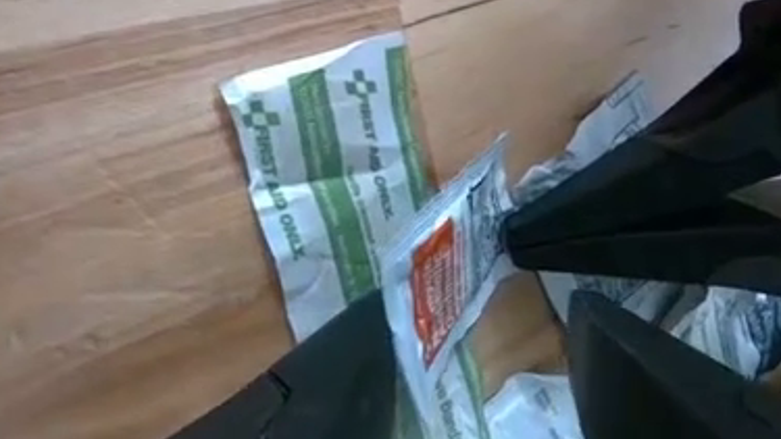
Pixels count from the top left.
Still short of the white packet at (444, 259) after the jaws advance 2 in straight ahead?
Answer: no
